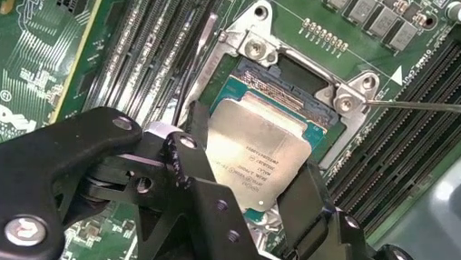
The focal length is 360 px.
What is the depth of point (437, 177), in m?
0.181
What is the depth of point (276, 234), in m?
0.199
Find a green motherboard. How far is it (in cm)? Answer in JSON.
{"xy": [52, 36], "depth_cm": 15.3}
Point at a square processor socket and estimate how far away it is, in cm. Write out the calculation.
Location: (258, 148)
Edges: (209, 120), (292, 179)
Apparent size = sqrt((292 - 209)^2 + (179 - 120)^2) = 102 px
Real size: about 4.2 cm
Distance from the camera = focal length * real size / apparent size = 360 * 4.2 / 102 = 14.8 cm
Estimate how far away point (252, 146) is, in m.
0.143
